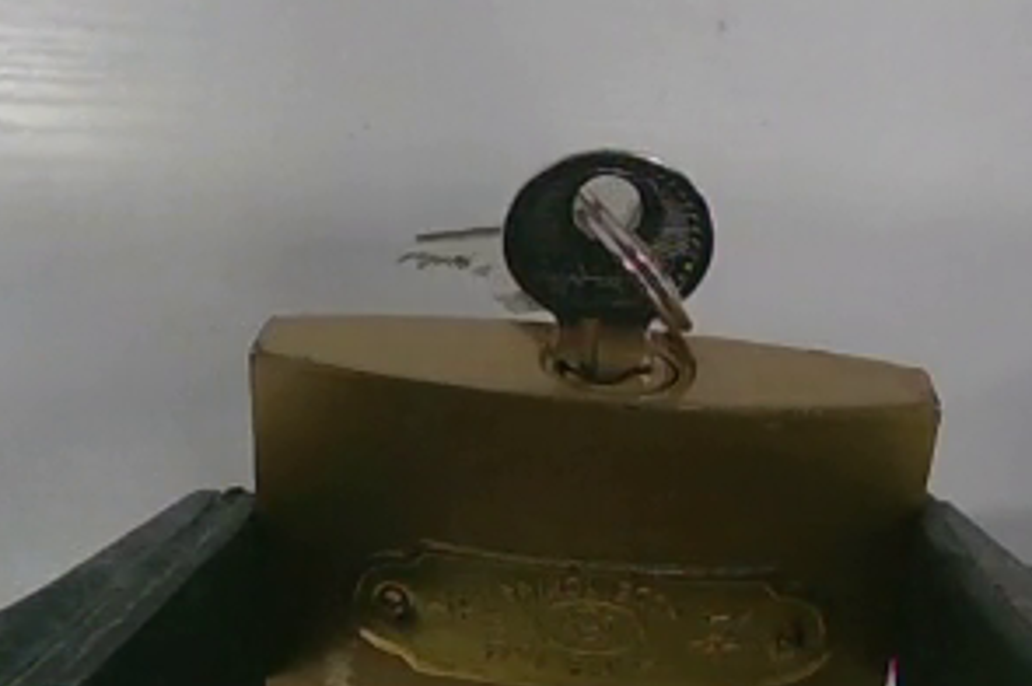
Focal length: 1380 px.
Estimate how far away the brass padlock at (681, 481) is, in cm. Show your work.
True span ~ 6.6 cm
Edge pixels: (257, 481), (925, 481)
Span in the image = 925 - 257 = 668 px
Distance from the camera = focal length * true span / span in the image = 1380 * 6.6 / 668 = 13.6 cm
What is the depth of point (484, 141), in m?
0.266
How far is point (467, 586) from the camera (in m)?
0.136
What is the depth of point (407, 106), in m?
0.259
